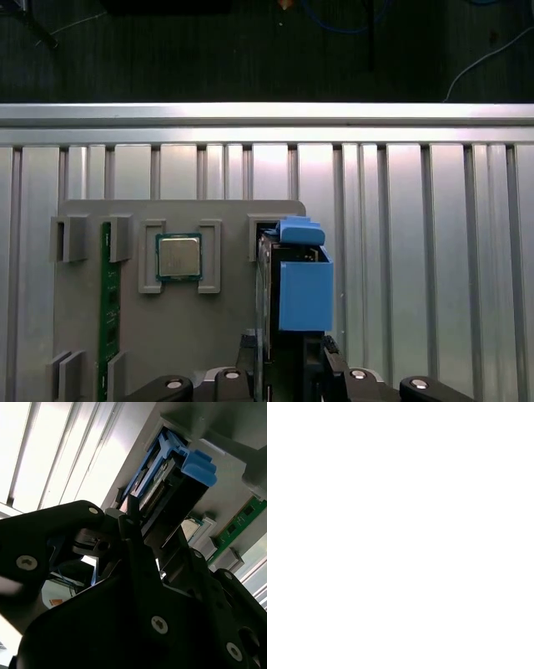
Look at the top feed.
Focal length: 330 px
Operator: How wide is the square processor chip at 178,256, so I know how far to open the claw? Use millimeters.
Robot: Maybe 36 millimeters.
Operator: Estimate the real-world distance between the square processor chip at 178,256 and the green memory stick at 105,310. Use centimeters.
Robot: approx 6.6 centimeters
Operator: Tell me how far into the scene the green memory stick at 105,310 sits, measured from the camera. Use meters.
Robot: That's 0.248 meters.
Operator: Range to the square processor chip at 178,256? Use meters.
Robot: The depth is 0.260 meters.
